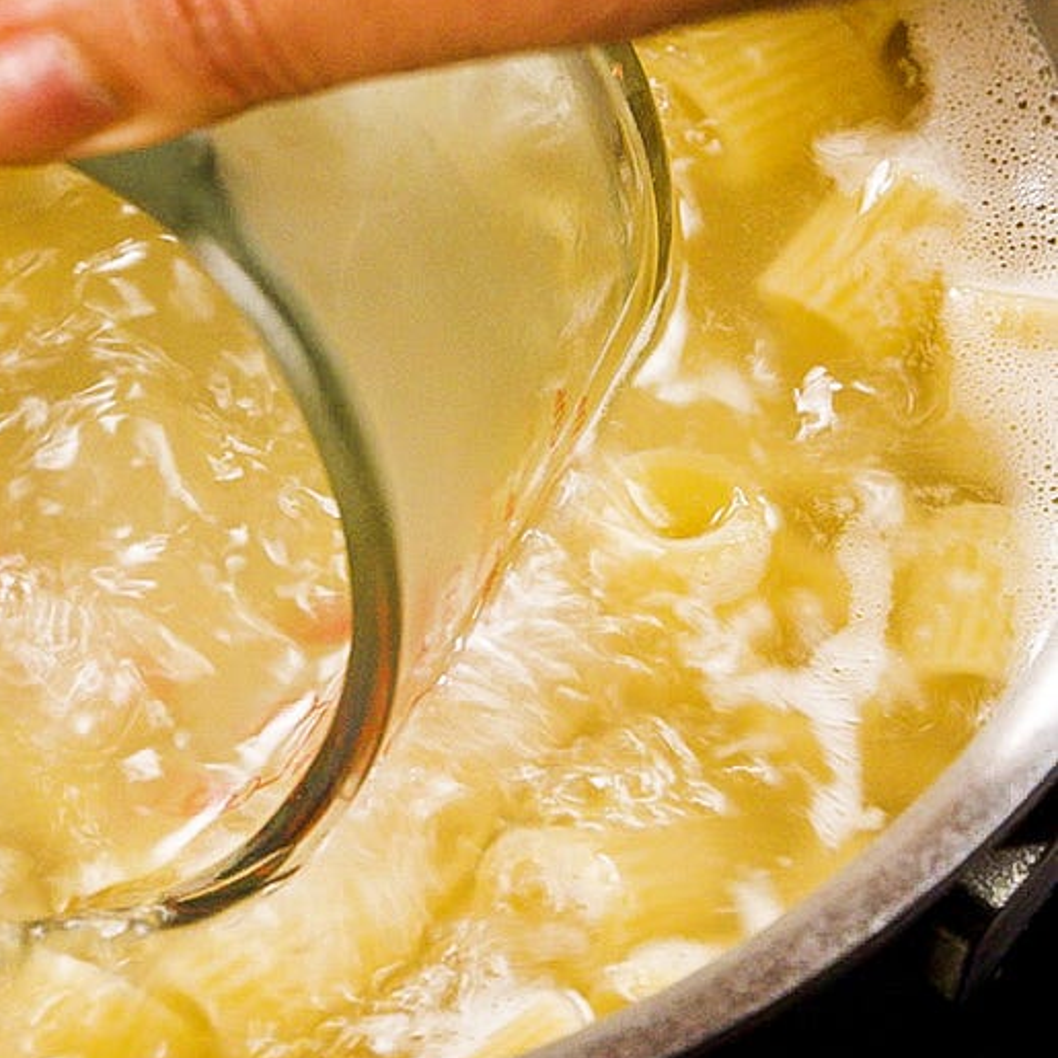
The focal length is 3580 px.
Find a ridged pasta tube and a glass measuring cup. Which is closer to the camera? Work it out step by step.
Ridged pasta tube: pixel (781, 83), depth ≈ 46.9 cm
Glass measuring cup: pixel (282, 210), depth ≈ 33.6 cm
Compare the depths: 33.6 < 46.9
Closer: glass measuring cup
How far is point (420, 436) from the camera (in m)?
0.344
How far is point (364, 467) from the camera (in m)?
0.332
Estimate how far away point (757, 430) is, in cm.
44.4
